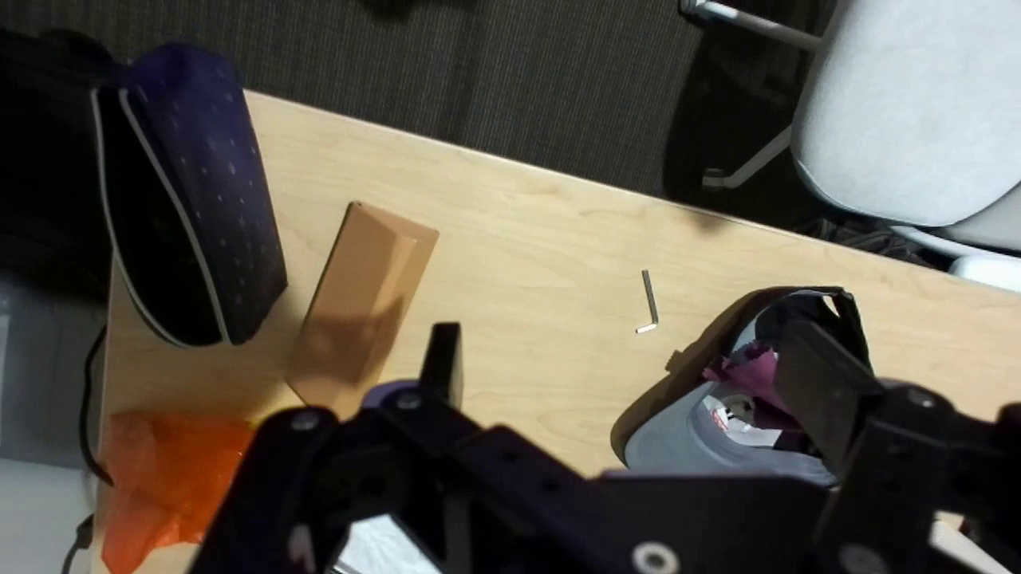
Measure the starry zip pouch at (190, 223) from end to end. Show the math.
True span: about 17.9 cm
Edge pixels: (151, 51), (218, 341)
Apparent span = sqrt((218 - 151)^2 + (341 - 51)^2) = 298 px
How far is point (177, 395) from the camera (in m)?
0.48
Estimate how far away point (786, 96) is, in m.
1.30
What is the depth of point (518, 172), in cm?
47.5
